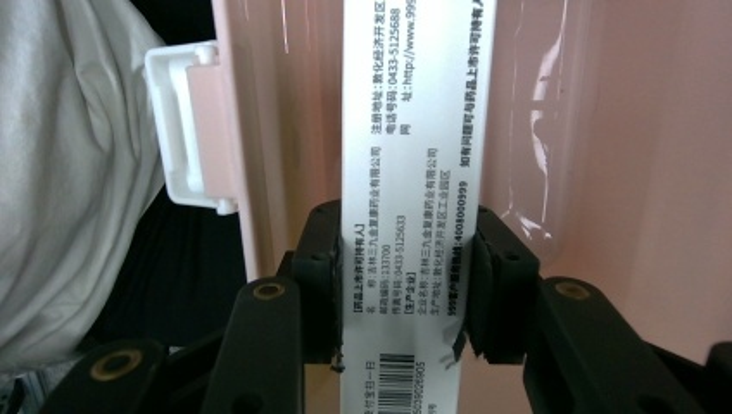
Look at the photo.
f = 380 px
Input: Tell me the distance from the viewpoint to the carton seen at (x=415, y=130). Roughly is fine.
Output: Roughly 8 cm.
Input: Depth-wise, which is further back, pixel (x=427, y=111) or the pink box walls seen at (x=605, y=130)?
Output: The pink box walls seen at (x=605, y=130).
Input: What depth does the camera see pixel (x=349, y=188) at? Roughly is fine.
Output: Roughly 8 cm.
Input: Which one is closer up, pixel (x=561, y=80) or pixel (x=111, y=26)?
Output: Pixel (x=561, y=80).
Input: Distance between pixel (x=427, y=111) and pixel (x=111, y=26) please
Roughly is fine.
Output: Roughly 27 cm.
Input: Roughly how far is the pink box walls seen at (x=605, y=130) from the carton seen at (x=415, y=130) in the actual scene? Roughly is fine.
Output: Roughly 16 cm.
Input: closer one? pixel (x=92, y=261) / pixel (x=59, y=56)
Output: Pixel (x=59, y=56).
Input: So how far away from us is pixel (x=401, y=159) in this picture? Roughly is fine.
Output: Roughly 8 cm.
